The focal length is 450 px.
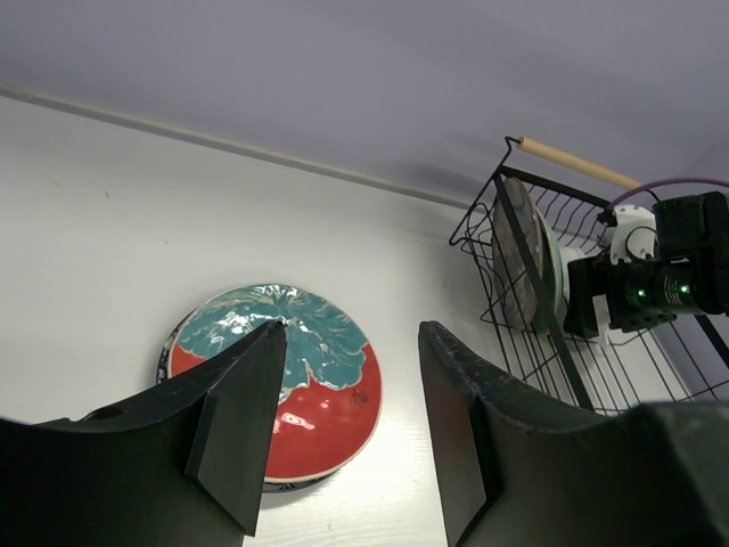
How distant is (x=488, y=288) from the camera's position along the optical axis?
0.70 meters

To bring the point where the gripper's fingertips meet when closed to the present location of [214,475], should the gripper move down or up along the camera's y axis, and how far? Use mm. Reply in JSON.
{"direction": "down", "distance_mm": 21}

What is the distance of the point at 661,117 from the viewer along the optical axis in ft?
2.54

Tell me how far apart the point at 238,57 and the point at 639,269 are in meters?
0.56

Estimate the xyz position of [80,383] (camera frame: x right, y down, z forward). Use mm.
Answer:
(-247, 89, 379)

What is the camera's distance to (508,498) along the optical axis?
61 mm

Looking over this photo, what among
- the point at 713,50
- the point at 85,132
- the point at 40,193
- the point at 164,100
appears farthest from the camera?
the point at 713,50

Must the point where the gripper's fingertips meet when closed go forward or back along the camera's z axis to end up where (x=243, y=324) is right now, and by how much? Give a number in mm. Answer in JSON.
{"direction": "forward", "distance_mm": 307}

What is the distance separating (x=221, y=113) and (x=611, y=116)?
64.0cm

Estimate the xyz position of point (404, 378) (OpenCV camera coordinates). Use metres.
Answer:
(0.044, 0.118, 0.530)

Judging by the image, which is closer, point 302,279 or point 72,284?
point 72,284

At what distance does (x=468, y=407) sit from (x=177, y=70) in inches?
25.72

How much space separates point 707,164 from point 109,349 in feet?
3.35

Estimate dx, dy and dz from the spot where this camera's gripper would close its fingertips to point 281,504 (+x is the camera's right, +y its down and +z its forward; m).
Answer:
(-0.070, 0.181, 0.241)

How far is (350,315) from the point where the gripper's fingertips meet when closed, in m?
0.40

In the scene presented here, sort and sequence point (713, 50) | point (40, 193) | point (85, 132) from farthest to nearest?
point (713, 50)
point (85, 132)
point (40, 193)

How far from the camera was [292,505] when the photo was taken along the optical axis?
393 mm

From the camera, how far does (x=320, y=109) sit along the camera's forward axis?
66.7cm

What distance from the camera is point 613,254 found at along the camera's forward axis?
531mm

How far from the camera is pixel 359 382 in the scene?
46.7cm

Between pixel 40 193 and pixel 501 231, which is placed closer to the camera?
pixel 40 193

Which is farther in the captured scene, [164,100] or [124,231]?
[164,100]

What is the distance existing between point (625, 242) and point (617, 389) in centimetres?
28.1

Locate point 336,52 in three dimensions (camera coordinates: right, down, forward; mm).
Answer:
(-42, -309, 604)

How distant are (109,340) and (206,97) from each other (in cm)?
37.9

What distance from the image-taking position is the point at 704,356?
2.599 ft

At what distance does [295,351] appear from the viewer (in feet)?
1.54
